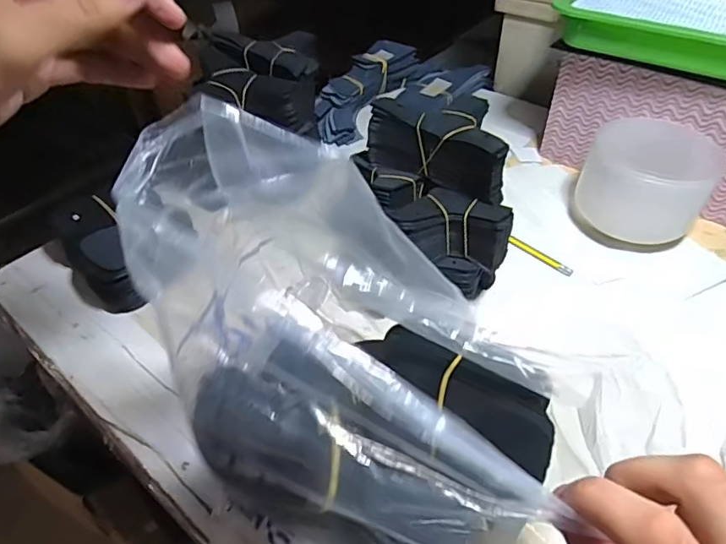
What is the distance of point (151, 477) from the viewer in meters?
0.399

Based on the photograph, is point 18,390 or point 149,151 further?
point 18,390

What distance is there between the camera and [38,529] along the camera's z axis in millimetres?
1180

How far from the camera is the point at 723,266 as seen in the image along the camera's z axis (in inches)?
21.53

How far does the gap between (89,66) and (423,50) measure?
167.0 centimetres

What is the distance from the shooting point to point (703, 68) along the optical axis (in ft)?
1.678

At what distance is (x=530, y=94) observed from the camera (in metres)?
0.864

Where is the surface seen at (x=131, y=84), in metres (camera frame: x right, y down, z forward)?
(-0.138, -0.112, 0.308)

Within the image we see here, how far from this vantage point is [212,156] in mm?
250

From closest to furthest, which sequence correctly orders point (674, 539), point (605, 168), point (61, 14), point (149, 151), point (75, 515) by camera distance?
1. point (674, 539)
2. point (61, 14)
3. point (149, 151)
4. point (605, 168)
5. point (75, 515)

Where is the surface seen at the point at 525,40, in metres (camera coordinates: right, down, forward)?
(0.253, -0.363, 0.831)

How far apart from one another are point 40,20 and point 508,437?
0.976 feet

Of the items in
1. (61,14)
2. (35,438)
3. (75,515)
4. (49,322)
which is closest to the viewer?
(61,14)

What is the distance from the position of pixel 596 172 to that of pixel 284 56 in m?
0.356

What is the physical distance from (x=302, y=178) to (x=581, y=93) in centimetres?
49.4

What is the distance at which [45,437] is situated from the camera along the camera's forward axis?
3.102ft

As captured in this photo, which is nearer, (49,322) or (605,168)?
(49,322)

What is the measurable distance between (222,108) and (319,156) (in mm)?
53

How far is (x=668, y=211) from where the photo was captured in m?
0.553

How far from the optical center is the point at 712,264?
1.812 feet

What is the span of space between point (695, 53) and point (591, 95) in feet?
0.429

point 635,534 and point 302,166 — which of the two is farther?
point 302,166

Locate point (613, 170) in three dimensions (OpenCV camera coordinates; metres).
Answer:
(0.260, -0.106, 0.556)
